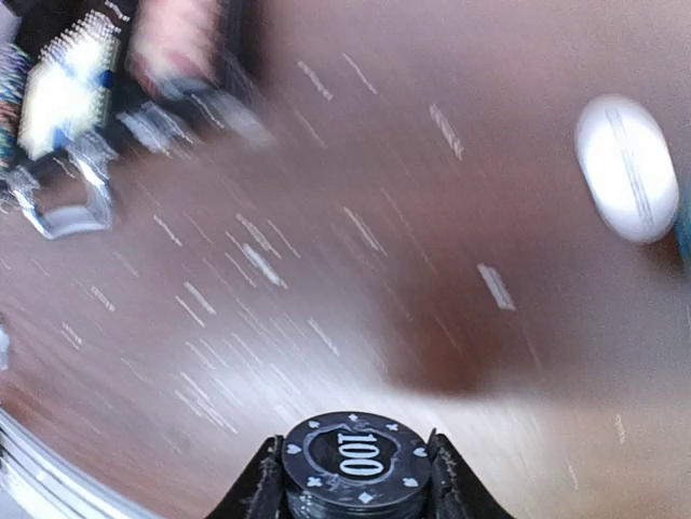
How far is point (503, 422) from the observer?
0.458 feet

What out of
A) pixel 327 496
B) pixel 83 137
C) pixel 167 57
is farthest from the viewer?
pixel 83 137

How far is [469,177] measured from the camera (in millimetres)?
145

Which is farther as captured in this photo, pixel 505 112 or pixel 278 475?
pixel 505 112

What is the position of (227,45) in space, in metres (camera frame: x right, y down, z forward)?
(-0.056, -0.095, 0.141)

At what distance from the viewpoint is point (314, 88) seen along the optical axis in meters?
0.16

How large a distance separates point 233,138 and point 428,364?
0.14 m

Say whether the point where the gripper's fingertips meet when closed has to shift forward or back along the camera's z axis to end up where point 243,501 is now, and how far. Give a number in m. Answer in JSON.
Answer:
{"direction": "back", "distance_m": 0.033}

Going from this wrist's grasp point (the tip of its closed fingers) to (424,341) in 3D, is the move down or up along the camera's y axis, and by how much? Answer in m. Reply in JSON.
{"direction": "up", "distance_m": 0.019}

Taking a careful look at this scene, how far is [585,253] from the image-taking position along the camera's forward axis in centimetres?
13.2

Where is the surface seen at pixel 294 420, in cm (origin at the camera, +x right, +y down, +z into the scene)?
(-2.7, 7.8, 16.3)

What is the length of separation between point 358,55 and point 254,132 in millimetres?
63

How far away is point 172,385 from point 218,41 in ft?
0.59

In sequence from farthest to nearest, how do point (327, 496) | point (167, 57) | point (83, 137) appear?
point (83, 137), point (167, 57), point (327, 496)

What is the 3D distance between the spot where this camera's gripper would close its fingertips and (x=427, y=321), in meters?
0.07

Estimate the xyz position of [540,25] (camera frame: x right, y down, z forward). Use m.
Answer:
(0.091, -0.111, 0.135)

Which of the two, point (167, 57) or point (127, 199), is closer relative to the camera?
point (167, 57)

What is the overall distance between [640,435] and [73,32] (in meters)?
0.43

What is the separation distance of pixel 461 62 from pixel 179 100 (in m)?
0.13

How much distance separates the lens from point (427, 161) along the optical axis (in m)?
0.15

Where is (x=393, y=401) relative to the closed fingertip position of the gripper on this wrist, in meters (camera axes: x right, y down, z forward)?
(0.017, 0.009, 0.059)

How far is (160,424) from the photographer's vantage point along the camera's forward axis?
0.18 metres

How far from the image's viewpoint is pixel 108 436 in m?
0.20

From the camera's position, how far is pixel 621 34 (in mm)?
124

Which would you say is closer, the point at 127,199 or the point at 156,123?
the point at 156,123

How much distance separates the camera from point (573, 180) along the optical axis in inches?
5.26

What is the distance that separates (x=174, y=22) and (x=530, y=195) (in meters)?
0.18
